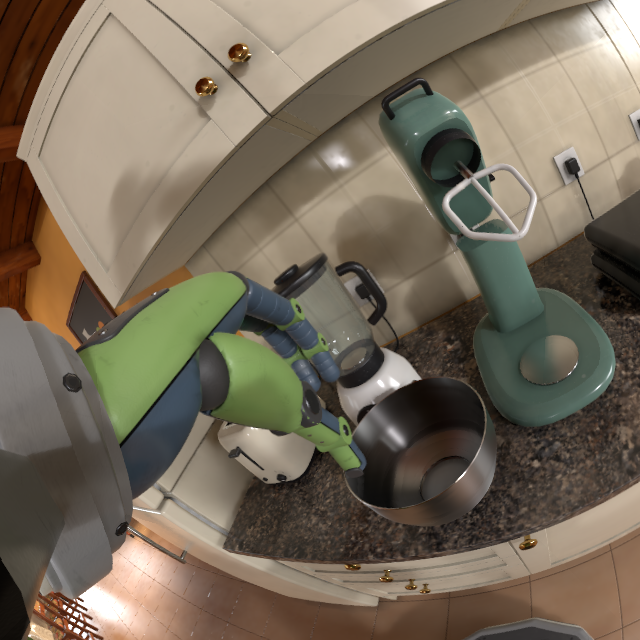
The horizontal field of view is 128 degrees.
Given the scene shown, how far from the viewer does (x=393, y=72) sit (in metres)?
0.43

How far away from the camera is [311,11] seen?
247 millimetres

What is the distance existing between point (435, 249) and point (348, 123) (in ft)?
1.29

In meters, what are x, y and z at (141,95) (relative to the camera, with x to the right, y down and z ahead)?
(-0.336, -0.423, 0.349)

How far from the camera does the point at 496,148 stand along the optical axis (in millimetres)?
529

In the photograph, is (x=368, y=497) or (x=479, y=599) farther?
(x=479, y=599)

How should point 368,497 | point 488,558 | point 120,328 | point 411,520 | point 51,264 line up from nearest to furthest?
point 120,328, point 411,520, point 368,497, point 488,558, point 51,264

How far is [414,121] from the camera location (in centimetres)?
29.8

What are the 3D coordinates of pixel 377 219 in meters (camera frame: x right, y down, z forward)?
(0.148, -0.258, 0.698)

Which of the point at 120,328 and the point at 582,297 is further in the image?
the point at 582,297

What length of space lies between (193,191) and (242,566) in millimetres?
996

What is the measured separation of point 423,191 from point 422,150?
87 mm

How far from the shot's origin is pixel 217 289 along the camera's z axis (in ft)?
0.32

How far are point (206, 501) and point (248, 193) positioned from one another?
2.697ft

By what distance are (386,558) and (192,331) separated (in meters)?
0.45

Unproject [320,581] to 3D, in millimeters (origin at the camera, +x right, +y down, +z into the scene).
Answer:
(2, 894, 696)

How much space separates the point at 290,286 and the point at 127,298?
1.703 ft

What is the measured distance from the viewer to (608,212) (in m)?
0.35

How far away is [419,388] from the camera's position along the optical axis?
407 mm

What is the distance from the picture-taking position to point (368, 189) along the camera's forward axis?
2.183 ft

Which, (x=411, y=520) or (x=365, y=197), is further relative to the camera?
(x=365, y=197)

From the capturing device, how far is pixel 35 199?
0.87 m

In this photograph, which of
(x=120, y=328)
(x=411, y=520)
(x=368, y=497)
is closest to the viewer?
(x=120, y=328)
